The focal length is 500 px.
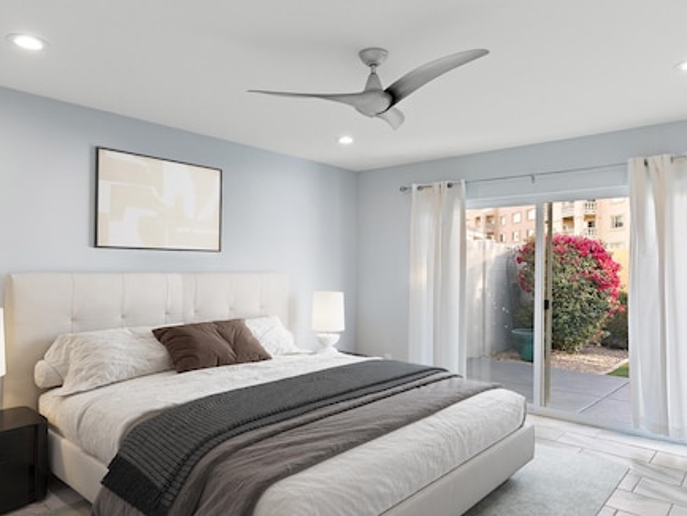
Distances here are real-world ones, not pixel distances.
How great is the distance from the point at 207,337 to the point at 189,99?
64.8 inches

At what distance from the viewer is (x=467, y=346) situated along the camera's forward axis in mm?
5103

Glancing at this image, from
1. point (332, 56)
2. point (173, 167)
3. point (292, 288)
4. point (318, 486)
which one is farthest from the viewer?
point (292, 288)

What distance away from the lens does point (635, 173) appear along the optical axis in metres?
4.01

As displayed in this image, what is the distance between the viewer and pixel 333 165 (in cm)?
552

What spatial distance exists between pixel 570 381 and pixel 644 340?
92 cm

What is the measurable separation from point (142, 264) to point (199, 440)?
206cm

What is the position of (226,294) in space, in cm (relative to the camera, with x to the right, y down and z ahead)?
(-101, 31, 421)

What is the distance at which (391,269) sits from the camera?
5573 millimetres

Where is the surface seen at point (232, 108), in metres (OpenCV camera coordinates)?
(-0.80, -1.06, 3.52)

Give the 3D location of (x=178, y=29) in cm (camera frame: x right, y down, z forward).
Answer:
(-80, -110, 236)

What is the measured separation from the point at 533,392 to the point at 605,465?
4.01ft

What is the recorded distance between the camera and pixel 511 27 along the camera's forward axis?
7.84 ft

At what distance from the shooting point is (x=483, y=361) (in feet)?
17.0

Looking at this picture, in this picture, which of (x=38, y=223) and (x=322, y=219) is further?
(x=322, y=219)

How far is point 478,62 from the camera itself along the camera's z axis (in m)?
2.79

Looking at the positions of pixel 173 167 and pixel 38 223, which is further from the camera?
pixel 173 167

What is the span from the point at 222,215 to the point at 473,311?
2.68 meters

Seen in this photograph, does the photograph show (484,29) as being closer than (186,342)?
Yes

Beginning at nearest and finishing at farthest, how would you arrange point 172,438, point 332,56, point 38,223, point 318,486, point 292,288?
1. point 318,486
2. point 172,438
3. point 332,56
4. point 38,223
5. point 292,288

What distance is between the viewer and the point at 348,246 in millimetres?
5744

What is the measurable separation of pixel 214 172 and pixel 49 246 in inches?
58.5

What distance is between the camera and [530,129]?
4.15m
